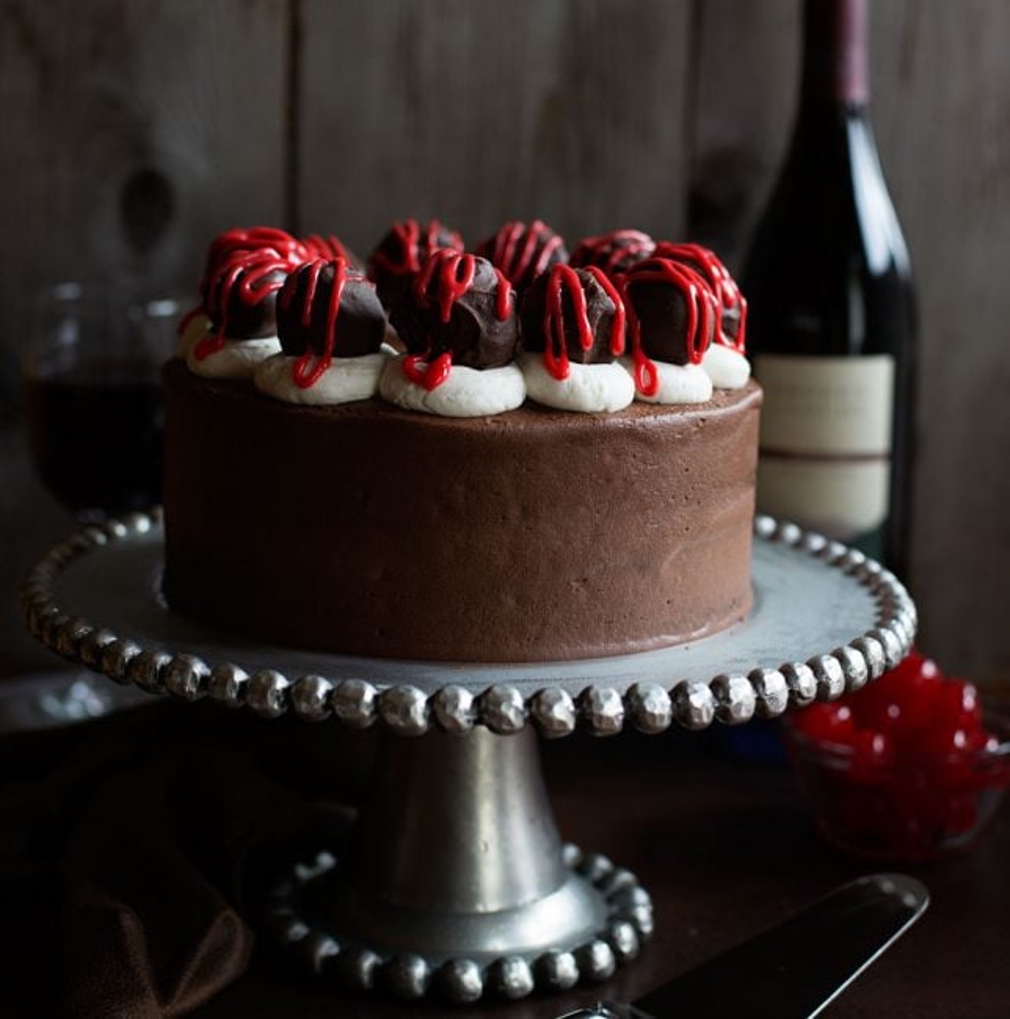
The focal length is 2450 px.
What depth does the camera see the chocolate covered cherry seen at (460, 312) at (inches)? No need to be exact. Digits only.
30
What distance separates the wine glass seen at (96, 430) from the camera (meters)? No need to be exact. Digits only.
1.04
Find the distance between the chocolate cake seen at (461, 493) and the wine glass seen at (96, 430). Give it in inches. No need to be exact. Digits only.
12
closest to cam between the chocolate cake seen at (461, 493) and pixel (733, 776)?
chocolate cake seen at (461, 493)
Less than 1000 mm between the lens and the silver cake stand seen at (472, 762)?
yep
